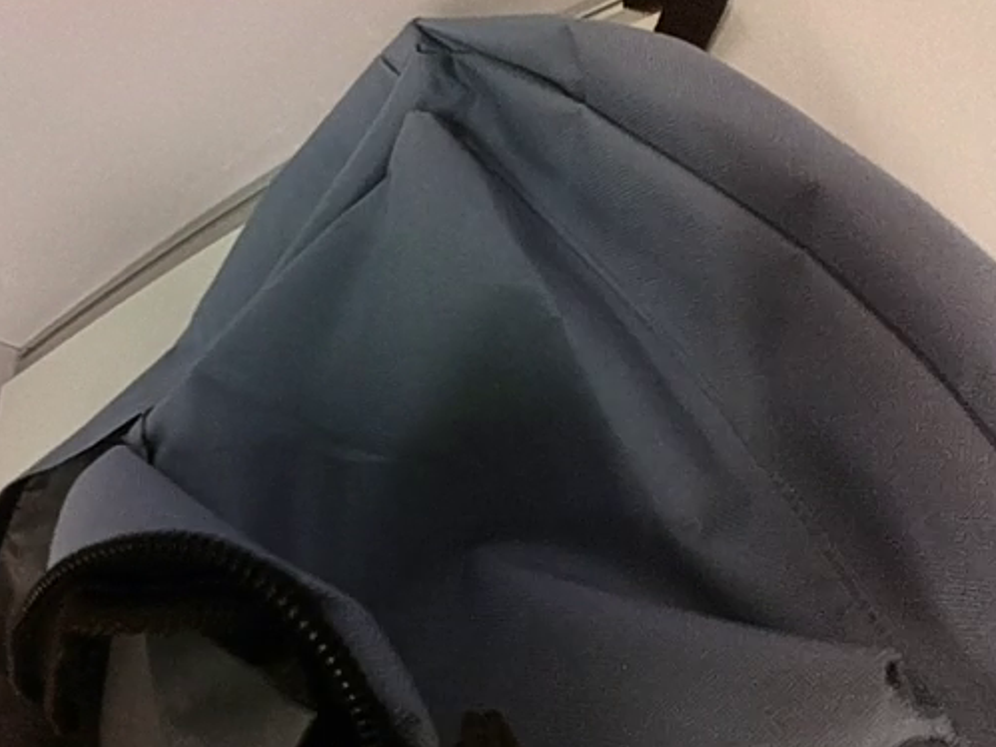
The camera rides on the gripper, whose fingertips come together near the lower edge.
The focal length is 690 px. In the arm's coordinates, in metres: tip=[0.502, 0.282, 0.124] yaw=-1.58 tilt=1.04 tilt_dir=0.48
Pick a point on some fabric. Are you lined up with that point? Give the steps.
Fabric: at (627, 428)
Spot straight below the gripper: (675, 687)
Gap right in the image ≈ -0.007 m
Gap up in the image ≈ 0.080 m
Image right, in the arm's axes = (cos(yaw), sin(yaw)) = (cos(-1.58), sin(-1.58)) = (-0.009, -1.000)
Image up, in the arm's axes = (-sin(yaw), cos(yaw)) = (1.000, -0.009)
Move = gap right * image right + gap up * image up = -0.007 * (-0.009, -1.000) + 0.080 * (1.000, -0.009) = (0.080, 0.006) m
Goal = tip + move = (0.502, 0.282) + (0.080, 0.006) = (0.582, 0.288) m
Length of the move = sqrt(0.080^2 + 0.006^2) = 0.080 m
Lined up (within 0.02 m)? 0.080 >= 0.02, so no
